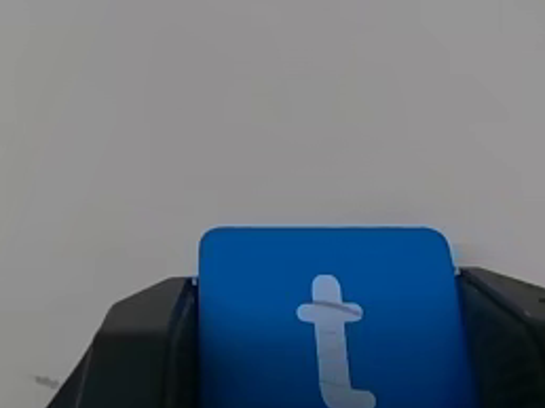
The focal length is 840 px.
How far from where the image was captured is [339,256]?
0.319 ft

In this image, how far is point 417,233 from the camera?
10.0 centimetres

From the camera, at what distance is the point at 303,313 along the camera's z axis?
0.305 feet

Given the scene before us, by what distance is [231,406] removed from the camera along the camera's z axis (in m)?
0.087

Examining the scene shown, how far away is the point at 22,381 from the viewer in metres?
0.110

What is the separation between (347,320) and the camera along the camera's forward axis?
93 mm
